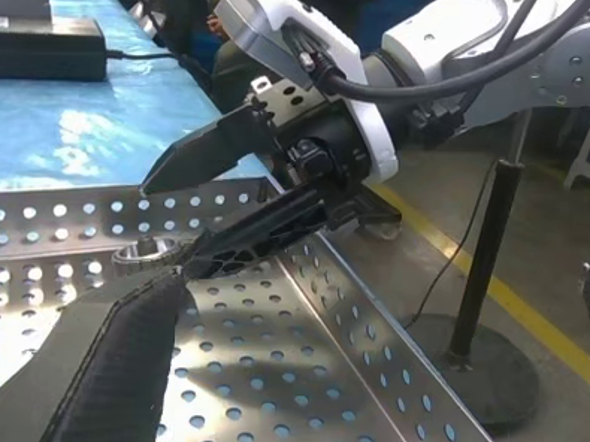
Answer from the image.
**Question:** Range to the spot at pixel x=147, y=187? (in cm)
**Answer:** ~29.5 cm

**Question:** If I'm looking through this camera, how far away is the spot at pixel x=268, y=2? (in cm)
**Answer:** ~23.3 cm

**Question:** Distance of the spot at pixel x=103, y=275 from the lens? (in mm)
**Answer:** ~310 mm

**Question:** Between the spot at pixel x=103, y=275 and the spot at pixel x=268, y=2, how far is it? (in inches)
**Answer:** ~6.5 in

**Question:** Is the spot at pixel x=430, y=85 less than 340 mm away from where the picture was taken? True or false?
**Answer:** True

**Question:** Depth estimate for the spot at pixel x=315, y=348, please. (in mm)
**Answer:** ~271 mm

